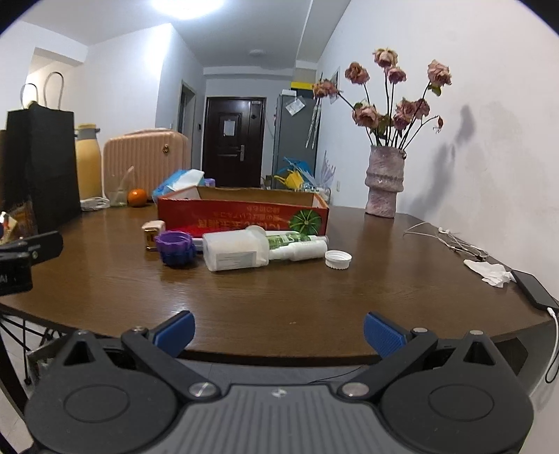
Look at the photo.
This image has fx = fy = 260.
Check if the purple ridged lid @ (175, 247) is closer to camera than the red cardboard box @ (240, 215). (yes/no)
Yes

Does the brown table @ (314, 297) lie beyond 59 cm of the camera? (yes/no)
No

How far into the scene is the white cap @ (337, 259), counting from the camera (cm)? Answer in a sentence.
In this image, the depth of the white cap @ (337, 259) is roughly 38.5 cm.

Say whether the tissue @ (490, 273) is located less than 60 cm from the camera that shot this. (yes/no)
Yes

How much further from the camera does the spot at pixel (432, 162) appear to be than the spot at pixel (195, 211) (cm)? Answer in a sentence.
The extra depth of the spot at pixel (432, 162) over the spot at pixel (195, 211) is 34.6 cm.

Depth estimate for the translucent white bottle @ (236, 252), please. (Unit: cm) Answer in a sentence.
The z-distance from the camera to the translucent white bottle @ (236, 252) is 34.2 cm.

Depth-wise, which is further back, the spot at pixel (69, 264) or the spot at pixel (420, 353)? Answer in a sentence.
Of the spot at pixel (69, 264) and the spot at pixel (420, 353), the one sitting further away is the spot at pixel (69, 264).

